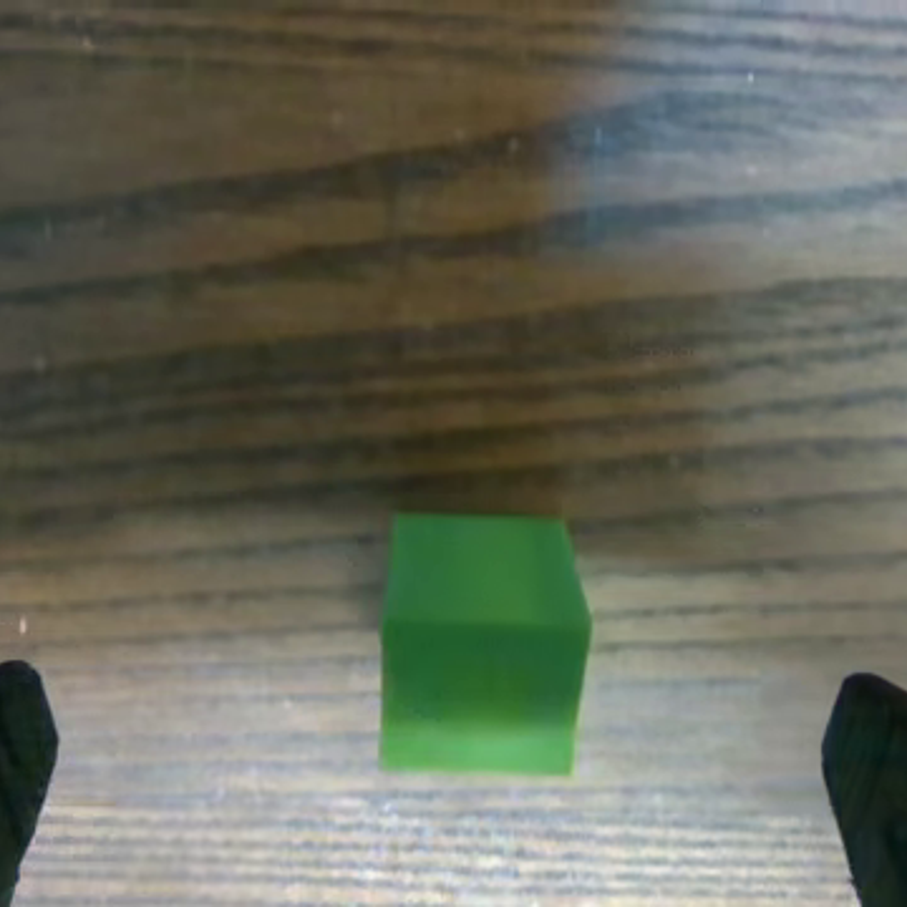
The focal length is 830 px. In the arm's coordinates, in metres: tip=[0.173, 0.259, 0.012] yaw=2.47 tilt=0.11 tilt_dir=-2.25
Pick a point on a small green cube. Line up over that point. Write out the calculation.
Small green cube: at (487, 641)
Going straight down, the gripper lands at: (437, 689)
Error right in the image ≈ 0.006 m
Error up in the image ≈ 0.007 m
Image right, in the arm's axes = (cos(yaw), sin(yaw)) = (cos(2.47), sin(2.47)) = (-0.783, 0.622)
Image up, in the arm's axes = (-sin(yaw), cos(yaw)) = (-0.622, -0.783)
Move = error right × image right + error up × image up = 0.006 × (-0.783, 0.622) + 0.007 × (-0.622, -0.783) = (-0.009, -0.002) m
Target = tip + move = (0.173, 0.259) + (-0.009, -0.002) = (0.164, 0.257) m
Length of the move = √((-0.009)² + (-0.002)²) = 0.009 m
Lined up to begin with (within 0.02 m)? 0.009 < 0.02, so yes
